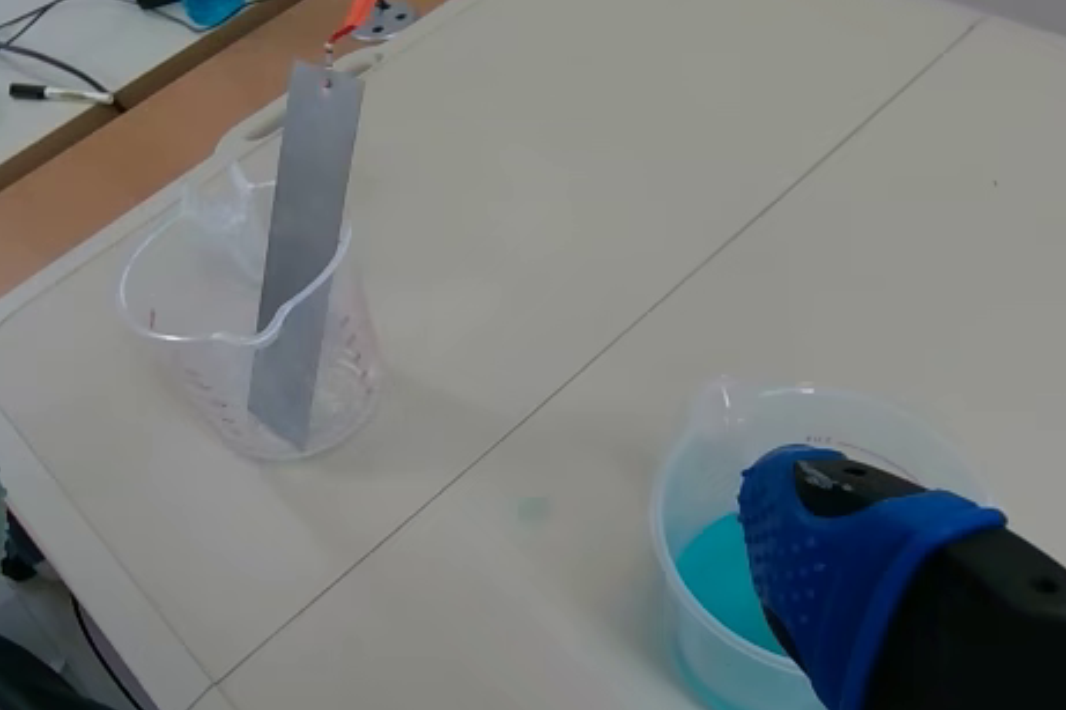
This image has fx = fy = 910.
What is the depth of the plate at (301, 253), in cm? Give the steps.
Actual size ≈ 14.1 cm
Edges: (279, 434), (328, 67)
Size in pixels = √((328 - 279)² + (434 - 67)²) = 370 px
Depth = focal length · actual size / size in pixels = 910 · 14.1 / 370 = 34.7 cm
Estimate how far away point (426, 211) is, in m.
0.476
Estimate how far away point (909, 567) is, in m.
0.087
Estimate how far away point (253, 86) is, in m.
0.956
